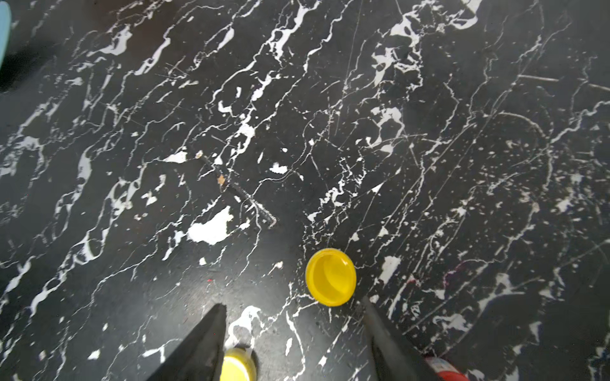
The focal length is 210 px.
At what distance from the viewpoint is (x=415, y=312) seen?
148 mm

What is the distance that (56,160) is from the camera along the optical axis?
218 millimetres

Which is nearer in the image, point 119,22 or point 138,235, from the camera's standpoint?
point 138,235

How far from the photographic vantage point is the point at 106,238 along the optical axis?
0.192 m

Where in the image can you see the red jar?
(445, 369)

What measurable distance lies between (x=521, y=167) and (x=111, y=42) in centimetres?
40.9

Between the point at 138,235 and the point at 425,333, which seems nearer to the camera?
the point at 425,333

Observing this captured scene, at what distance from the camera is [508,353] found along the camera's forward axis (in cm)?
13.7

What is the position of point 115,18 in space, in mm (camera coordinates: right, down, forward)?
(-207, -187, 245)

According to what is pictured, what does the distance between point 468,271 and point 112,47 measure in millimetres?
393

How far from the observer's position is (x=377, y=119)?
0.179 meters

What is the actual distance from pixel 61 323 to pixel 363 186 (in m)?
0.277

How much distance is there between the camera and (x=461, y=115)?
0.563 feet

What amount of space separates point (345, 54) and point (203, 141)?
15.0cm

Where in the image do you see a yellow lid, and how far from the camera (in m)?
(331,277), 0.131 m

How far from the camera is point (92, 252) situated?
0.191 m

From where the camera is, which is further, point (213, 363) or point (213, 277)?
point (213, 277)

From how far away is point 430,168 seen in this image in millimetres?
166

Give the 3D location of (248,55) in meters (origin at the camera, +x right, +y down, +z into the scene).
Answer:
(-0.047, -0.126, 0.209)
